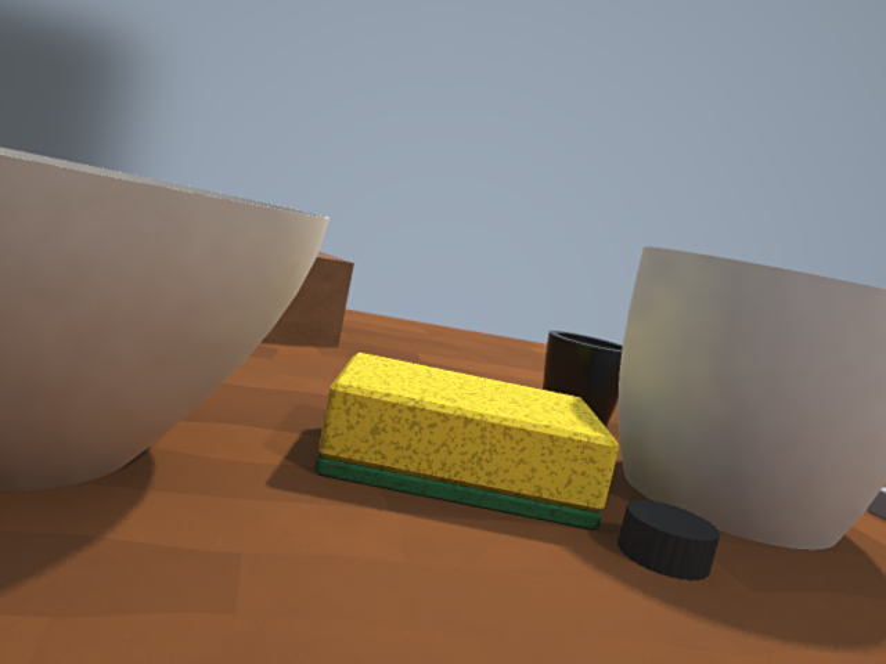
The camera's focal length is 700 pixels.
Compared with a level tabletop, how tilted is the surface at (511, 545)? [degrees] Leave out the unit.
0
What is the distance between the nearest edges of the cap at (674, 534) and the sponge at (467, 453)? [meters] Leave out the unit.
0.007
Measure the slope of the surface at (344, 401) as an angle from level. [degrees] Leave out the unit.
90
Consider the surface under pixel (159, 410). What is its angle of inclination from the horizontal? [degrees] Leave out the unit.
56
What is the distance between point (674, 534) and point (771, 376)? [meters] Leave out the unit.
0.067
